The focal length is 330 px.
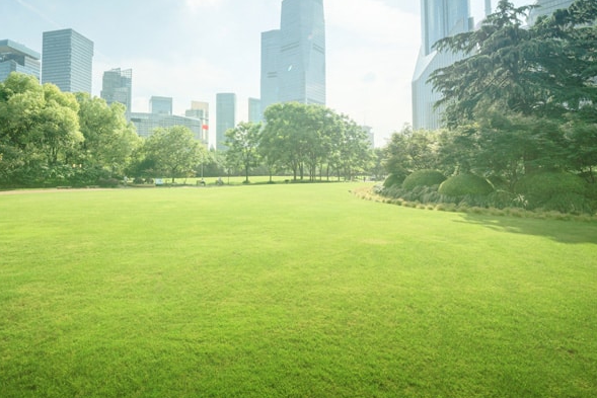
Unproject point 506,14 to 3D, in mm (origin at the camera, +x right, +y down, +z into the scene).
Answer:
(11388, -10698, 20405)

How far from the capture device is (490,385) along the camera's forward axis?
3.36 m

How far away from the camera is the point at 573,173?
56.6ft

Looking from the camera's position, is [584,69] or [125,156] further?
[125,156]

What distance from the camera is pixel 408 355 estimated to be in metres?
3.71

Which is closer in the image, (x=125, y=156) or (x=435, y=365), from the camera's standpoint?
(x=435, y=365)

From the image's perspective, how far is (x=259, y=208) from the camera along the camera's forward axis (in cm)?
1525

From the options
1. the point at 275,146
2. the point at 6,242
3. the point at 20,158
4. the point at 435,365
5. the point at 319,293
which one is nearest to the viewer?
the point at 435,365

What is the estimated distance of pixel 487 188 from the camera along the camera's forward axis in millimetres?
17901

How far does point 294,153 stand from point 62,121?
3231 centimetres

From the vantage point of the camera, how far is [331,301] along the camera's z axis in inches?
196

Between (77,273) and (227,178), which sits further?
(227,178)

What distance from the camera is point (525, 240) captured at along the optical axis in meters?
9.65

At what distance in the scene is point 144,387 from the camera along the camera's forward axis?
2.78 meters

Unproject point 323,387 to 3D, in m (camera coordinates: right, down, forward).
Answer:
(0.15, 1.58, 3.09)

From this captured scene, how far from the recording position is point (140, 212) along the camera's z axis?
13.0m

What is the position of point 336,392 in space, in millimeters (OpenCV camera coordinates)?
(241, 1576, 3040)

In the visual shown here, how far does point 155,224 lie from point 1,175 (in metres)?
29.7

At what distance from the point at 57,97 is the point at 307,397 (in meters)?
45.3

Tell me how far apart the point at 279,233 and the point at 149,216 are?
573 centimetres

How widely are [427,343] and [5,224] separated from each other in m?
12.0

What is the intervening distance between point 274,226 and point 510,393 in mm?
7795

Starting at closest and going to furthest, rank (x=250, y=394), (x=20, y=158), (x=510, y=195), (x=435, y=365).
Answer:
(x=250, y=394), (x=435, y=365), (x=510, y=195), (x=20, y=158)
